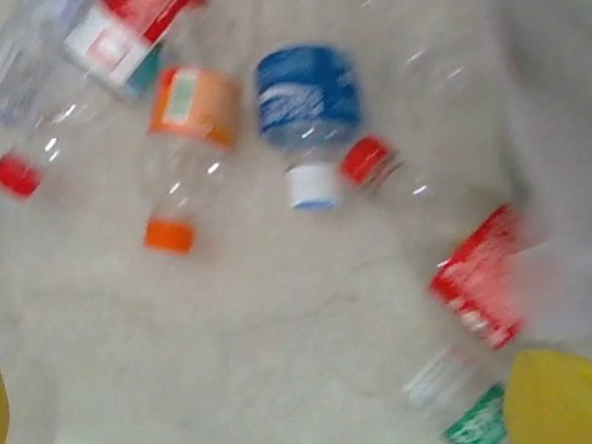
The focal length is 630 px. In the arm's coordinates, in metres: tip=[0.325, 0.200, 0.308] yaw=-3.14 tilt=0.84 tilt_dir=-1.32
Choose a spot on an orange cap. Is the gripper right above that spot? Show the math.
Orange cap: at (171, 235)
Going straight down, the gripper lands at: (388, 376)
Offset right in the picture ≈ -0.120 m
Offset up in the picture ≈ 0.082 m
Picture right, in the arm's axes = (cos(yaw), sin(yaw)) = (cos(-3.14), sin(-3.14)) = (-1.000, -0.002)
Picture up, in the arm's axes = (-sin(yaw), cos(yaw)) = (0.002, -1.000)
Move = offset right * picture right + offset up * picture up = -0.120 * (-1.000, -0.002) + 0.082 * (0.002, -1.000) = (0.120, -0.082) m
Goal = tip + move = (0.325, 0.200) + (0.120, -0.082) = (0.445, 0.118) m
Length of the move = sqrt(0.120^2 + (-0.082)^2) = 0.145 m
Lined up (within 0.02 m)? 0.145 >= 0.02, so no
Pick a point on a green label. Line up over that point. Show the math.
Green label: at (478, 431)
Going straight down, the gripper lands at: (388, 376)
Offset right in the picture ≈ 0.043 m
Offset up in the picture ≈ -0.025 m
Picture right, in the arm's axes = (cos(yaw), sin(yaw)) = (cos(-3.14), sin(-3.14)) = (-1.000, -0.002)
Picture up, in the arm's axes = (-sin(yaw), cos(yaw)) = (0.002, -1.000)
Move = offset right * picture right + offset up * picture up = 0.043 * (-1.000, -0.002) + (-0.025) * (0.002, -1.000) = (-0.043, 0.025) m
Goal = tip + move = (0.325, 0.200) + (-0.043, 0.025) = (0.282, 0.225) m
Length of the move = sqrt((-0.043)^2 + 0.025^2) = 0.050 m
Lined up already (within 0.02 m)? 0.050 >= 0.02, so no
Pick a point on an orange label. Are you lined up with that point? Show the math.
Orange label: at (198, 98)
Going straight down, the gripper lands at: (388, 376)
Offset right in the picture ≈ -0.096 m
Offset up in the picture ≈ 0.159 m
Picture right, in the arm's axes = (cos(yaw), sin(yaw)) = (cos(-3.14), sin(-3.14)) = (-1.000, -0.002)
Picture up, in the arm's axes = (-sin(yaw), cos(yaw)) = (0.002, -1.000)
Move = offset right * picture right + offset up * picture up = -0.096 * (-1.000, -0.002) + 0.159 * (0.002, -1.000) = (0.096, -0.159) m
Goal = tip + move = (0.325, 0.200) + (0.096, -0.159) = (0.421, 0.041) m
Length of the move = sqrt(0.096^2 + (-0.159)^2) = 0.186 m
Lined up (within 0.02 m)? 0.186 >= 0.02, so no
